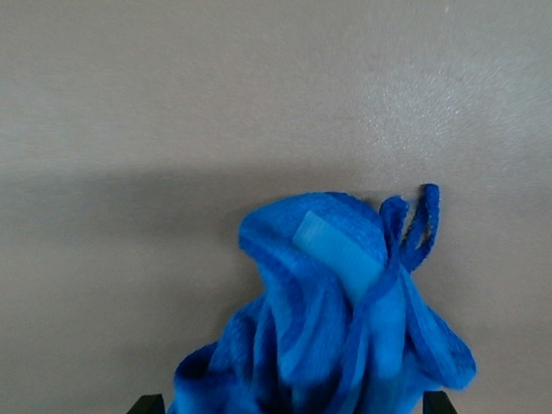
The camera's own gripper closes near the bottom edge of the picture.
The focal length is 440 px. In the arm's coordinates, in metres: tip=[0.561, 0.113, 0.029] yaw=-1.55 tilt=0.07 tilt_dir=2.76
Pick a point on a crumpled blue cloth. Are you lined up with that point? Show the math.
Crumpled blue cloth: pixel (321, 364)
Going straight down, the gripper lands at: (294, 400)
Offset right in the picture ~ 0.010 m
Offset up in the picture ~ 0.021 m
Picture right, in the arm's axes = (cos(yaw), sin(yaw)) = (cos(-1.55), sin(-1.55)) = (0.021, -1.000)
Picture up, in the arm's axes = (-sin(yaw), cos(yaw)) = (1.000, 0.021)
Move = offset right * picture right + offset up * picture up = 0.010 * (0.021, -1.000) + 0.021 * (1.000, 0.021) = (0.021, -0.010) m
New position = tip + move = (0.561, 0.113) + (0.021, -0.010) = (0.582, 0.103) m
Distance to move = sqrt(0.021**2 + (-0.010)**2) = 0.023 m
Lined up (within 0.02 m)? 0.023 >= 0.02, so no
